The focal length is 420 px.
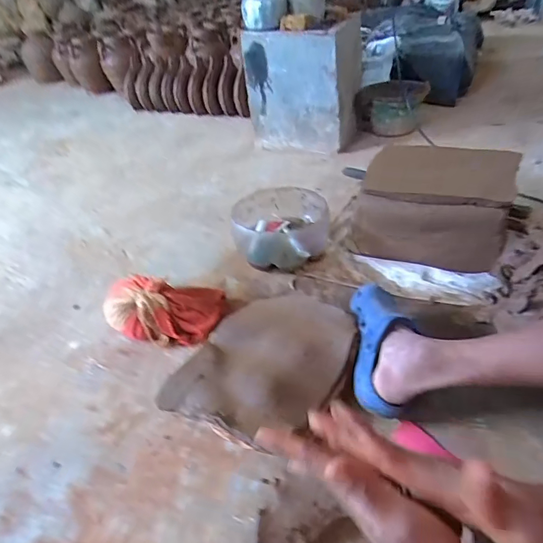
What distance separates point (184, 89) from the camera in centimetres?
207.1

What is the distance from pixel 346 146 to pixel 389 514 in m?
1.466

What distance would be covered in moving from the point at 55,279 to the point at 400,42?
1.653 metres

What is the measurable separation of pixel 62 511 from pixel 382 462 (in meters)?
0.549

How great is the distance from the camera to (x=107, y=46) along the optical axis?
2413mm

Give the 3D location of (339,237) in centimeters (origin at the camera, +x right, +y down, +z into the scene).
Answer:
(17.9, -8.8, 109.2)

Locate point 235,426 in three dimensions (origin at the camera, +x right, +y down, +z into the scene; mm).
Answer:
(-55, 237, 635)

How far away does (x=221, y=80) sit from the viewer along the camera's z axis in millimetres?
1977

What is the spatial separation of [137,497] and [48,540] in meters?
0.126

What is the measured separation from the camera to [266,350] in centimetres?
74.2

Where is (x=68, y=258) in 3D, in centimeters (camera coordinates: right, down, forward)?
(-56.8, -3.6, 116.1)

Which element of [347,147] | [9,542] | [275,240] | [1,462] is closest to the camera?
[9,542]

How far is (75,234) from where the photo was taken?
1237 millimetres

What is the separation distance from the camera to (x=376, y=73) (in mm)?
1739

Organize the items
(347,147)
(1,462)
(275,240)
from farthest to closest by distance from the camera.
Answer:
(347,147) > (275,240) > (1,462)

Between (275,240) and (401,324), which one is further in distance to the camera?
(275,240)

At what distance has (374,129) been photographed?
1.562 meters

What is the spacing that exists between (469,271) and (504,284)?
0.339 ft

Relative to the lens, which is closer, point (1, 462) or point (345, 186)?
point (1, 462)

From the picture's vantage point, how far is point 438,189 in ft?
3.512

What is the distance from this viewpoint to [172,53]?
213.9 cm

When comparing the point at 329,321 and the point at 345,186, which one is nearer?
the point at 329,321

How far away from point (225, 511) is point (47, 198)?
4.272ft
